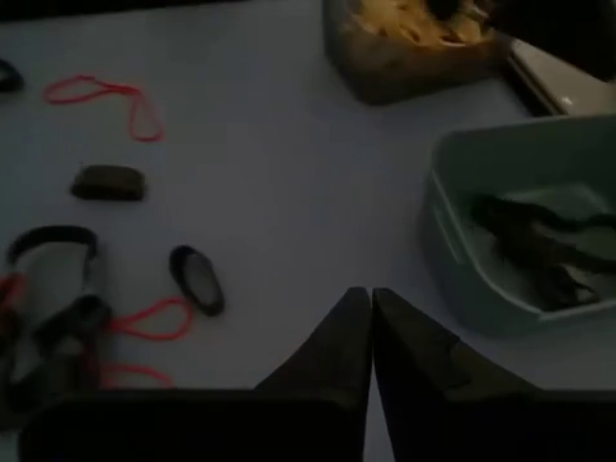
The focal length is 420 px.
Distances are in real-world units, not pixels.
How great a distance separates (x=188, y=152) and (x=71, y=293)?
0.153 meters

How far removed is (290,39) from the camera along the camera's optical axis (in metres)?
0.490

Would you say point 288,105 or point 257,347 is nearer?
point 257,347

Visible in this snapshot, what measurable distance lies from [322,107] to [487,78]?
0.195 m

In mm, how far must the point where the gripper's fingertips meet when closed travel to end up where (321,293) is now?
205

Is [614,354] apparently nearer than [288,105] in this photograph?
Yes

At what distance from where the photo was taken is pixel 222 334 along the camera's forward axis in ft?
0.959

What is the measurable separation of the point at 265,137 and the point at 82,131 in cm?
16.8

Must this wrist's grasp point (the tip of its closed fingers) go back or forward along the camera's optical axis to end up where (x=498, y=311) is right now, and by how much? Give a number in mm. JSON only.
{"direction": "forward", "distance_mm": 135}

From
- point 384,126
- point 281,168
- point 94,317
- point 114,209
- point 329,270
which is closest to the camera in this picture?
point 94,317

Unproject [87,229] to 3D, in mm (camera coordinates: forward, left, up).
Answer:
(320, 164, 1)

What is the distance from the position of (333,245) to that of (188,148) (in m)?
0.166

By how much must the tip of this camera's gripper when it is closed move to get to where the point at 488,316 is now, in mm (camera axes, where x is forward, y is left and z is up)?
(152, -99, -36)

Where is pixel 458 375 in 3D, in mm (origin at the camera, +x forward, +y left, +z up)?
(60, -22, -21)

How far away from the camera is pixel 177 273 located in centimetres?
30.0

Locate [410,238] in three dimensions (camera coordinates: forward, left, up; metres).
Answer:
(0.340, -0.084, -0.006)

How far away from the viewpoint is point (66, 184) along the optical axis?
363mm

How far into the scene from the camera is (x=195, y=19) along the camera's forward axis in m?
0.503

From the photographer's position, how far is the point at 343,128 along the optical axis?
409 mm

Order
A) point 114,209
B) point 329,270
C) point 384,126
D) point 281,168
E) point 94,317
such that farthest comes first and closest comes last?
point 384,126 > point 281,168 > point 114,209 > point 329,270 > point 94,317

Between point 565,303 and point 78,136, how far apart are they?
0.434 metres

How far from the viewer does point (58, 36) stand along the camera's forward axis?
475mm

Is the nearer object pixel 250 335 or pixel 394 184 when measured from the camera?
pixel 250 335

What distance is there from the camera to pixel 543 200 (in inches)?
14.14

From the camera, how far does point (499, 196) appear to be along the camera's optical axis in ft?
1.157

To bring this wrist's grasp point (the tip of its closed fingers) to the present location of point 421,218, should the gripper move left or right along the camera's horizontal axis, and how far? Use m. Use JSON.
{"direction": "right", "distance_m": 0.073}

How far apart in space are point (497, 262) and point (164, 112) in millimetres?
335
